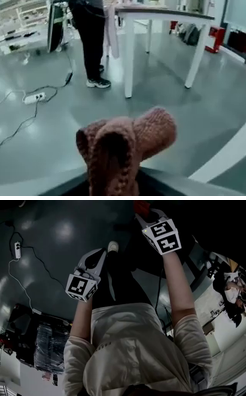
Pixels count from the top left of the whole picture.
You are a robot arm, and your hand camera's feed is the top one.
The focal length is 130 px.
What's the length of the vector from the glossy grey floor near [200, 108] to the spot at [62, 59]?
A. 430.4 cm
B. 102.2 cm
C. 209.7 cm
C. 209.7 cm
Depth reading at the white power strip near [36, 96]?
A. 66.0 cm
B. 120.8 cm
B. 120.8 cm
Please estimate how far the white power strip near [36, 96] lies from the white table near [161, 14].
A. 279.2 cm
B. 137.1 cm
B. 137.1 cm
